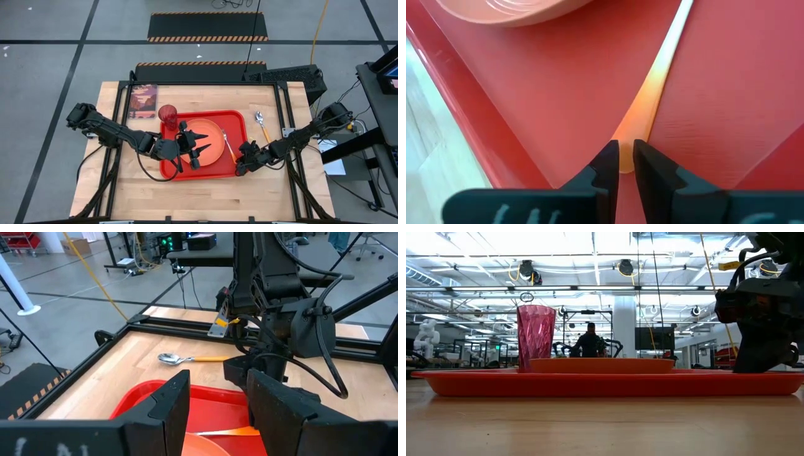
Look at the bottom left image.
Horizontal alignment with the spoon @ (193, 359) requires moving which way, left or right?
Left

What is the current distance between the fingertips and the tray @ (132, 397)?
38.3 centimetres

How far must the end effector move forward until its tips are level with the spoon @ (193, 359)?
40.2 centimetres

